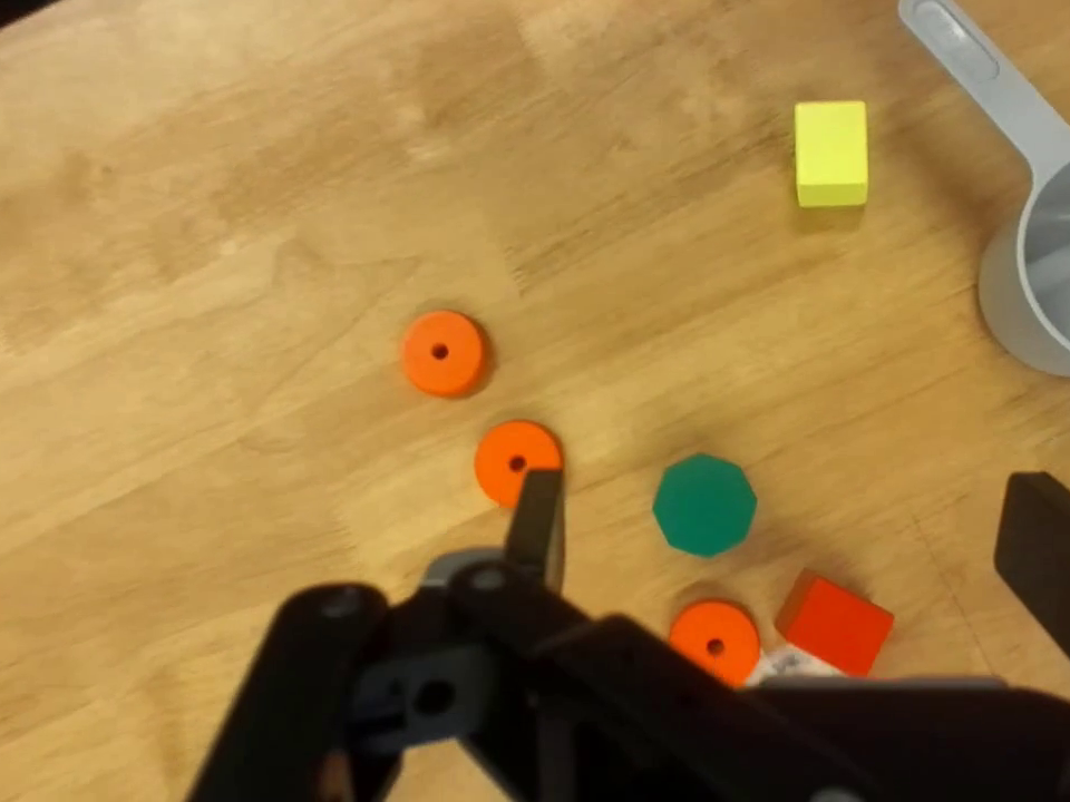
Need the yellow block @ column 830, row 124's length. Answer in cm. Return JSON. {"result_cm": 4.1}
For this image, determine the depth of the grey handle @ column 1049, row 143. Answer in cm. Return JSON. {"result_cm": 29.1}
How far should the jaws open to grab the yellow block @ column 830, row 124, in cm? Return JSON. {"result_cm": 2.8}
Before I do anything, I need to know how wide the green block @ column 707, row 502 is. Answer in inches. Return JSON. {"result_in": 1.4}
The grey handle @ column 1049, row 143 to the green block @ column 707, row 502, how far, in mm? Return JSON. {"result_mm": 177}
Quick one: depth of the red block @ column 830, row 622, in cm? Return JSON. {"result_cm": 30.4}
